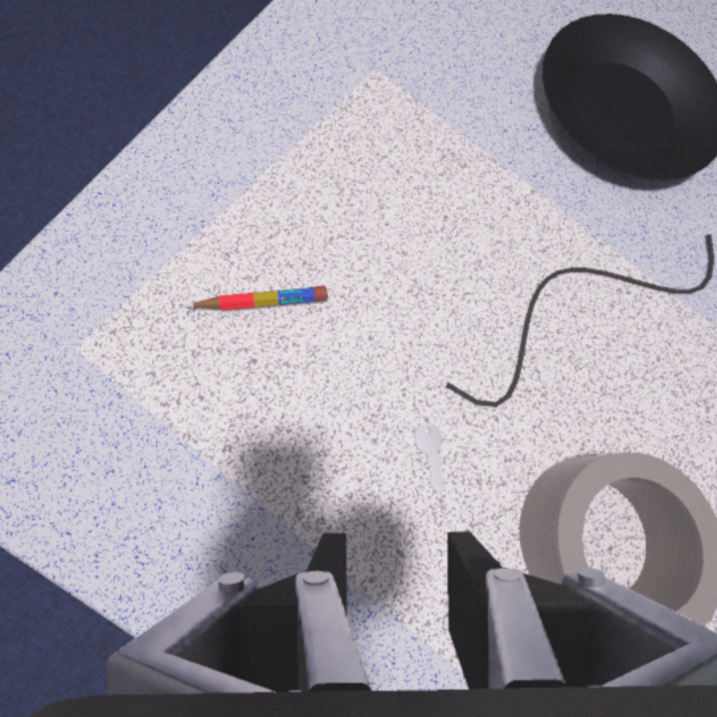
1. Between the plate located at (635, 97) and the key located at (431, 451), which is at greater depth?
plate
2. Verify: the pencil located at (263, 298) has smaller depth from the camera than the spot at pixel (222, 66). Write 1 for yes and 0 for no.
1
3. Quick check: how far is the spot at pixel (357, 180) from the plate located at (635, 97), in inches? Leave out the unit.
10.8
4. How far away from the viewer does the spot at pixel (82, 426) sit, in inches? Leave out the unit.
12.0
